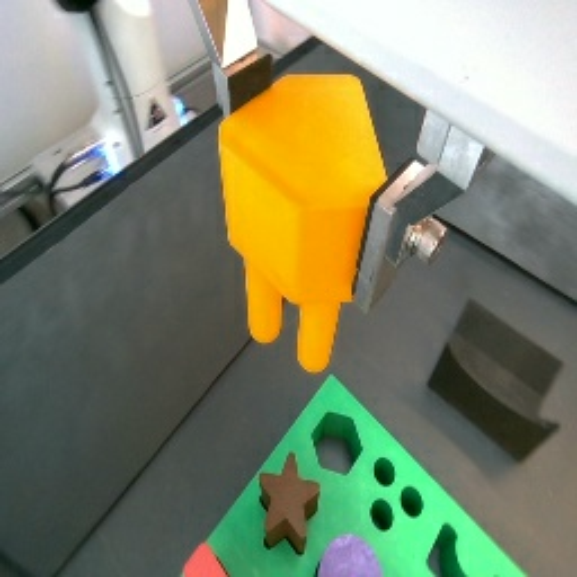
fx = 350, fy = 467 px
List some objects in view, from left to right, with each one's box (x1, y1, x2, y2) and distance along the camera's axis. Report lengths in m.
green shape board: [207, 376, 525, 577]; 0.331 m
brown star block: [259, 453, 320, 554]; 0.299 m
black curved block: [428, 302, 561, 460]; 0.456 m

